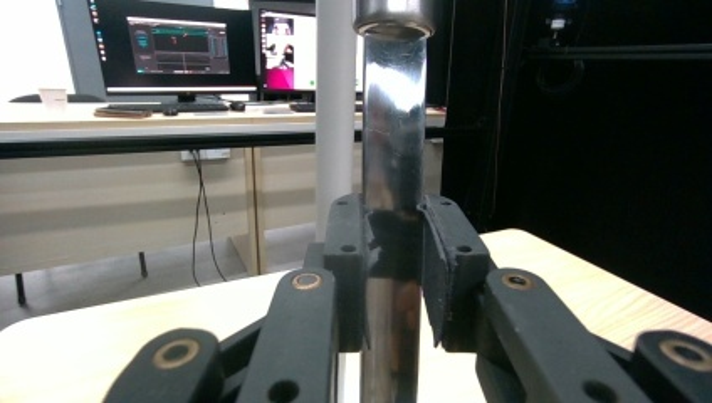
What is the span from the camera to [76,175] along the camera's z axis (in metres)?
1.160

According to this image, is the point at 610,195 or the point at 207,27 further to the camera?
the point at 207,27

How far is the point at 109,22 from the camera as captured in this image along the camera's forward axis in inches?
52.08

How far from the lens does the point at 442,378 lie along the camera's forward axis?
1.167 feet

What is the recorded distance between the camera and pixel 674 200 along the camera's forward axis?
3.363 ft

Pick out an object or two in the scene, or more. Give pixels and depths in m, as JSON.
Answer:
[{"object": "long pale desk", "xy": [125, 123], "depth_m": 1.122}]

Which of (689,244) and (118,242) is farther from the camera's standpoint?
(118,242)

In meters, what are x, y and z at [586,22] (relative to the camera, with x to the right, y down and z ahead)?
(0.749, -0.578, 1.168)

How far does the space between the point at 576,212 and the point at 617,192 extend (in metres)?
0.156

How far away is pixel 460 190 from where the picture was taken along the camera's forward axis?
1496 mm

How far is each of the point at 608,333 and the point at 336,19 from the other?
0.473 meters

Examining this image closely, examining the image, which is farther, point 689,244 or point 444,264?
point 689,244

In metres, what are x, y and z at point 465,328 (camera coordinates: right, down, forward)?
(0.024, 0.028, 0.080)

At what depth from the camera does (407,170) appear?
98 millimetres

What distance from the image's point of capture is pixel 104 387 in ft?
1.090

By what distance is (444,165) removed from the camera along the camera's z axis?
4.635ft

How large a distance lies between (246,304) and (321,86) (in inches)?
14.21

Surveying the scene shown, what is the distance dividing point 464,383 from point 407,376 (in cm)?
29.4
